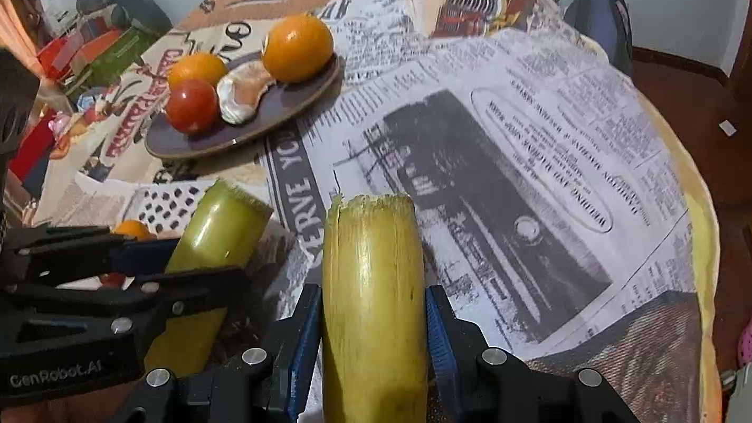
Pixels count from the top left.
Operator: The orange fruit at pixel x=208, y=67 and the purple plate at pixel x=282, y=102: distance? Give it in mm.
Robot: ~97 millimeters
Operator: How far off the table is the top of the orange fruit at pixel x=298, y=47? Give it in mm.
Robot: ~53 millimeters
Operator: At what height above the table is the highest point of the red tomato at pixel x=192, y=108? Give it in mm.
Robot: ~53 millimeters
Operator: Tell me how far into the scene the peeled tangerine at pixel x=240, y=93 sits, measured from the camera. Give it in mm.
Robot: ~256 millimeters
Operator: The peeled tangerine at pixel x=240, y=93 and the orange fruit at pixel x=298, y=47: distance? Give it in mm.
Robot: ~65 millimeters
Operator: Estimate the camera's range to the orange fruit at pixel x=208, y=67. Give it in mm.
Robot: ~269 millimeters
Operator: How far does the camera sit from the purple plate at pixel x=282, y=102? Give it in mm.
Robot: ~263 millimeters
